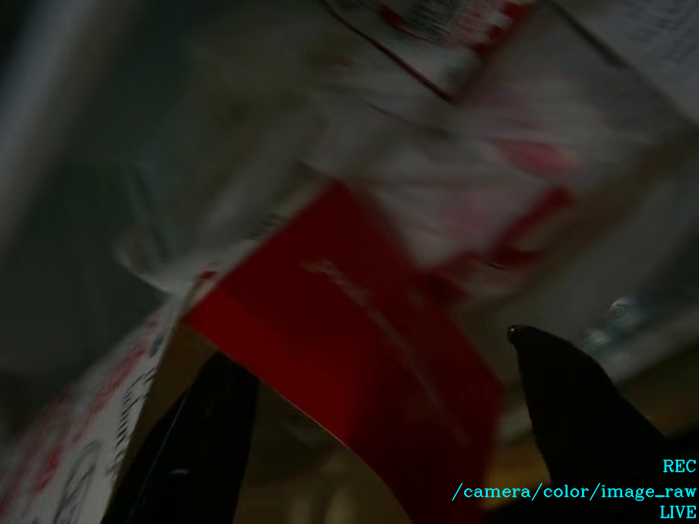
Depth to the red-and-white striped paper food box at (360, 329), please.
106 millimetres.
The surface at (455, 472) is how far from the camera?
About 101 millimetres.
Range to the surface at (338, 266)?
Approximately 119 millimetres.
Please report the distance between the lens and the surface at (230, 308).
91 millimetres.
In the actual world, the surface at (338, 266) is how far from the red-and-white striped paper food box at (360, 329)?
approx 20 millimetres
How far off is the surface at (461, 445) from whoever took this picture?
It's roughly 106 millimetres from the lens.
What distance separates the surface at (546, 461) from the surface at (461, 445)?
It comes to 24 millimetres.
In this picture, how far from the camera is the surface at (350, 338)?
It's about 102 millimetres away.
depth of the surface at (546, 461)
Approximately 86 millimetres.
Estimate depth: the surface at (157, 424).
Depth: 77 millimetres.
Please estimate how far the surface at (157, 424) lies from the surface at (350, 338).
I get 43 millimetres.
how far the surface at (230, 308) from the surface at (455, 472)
Close to 63 millimetres.
